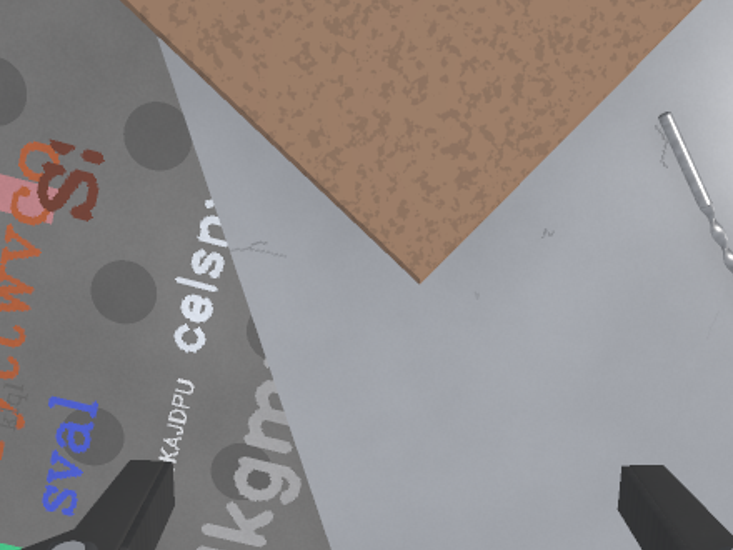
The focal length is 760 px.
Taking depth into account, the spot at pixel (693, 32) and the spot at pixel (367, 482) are 13.8 centimeters apart.
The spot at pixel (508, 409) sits 19.8 centimeters from the camera.
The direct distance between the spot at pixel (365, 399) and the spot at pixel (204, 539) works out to 5.9 centimeters.
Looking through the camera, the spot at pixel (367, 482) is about 20.1 centimeters away.
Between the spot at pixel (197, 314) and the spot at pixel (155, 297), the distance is 1.1 centimeters.
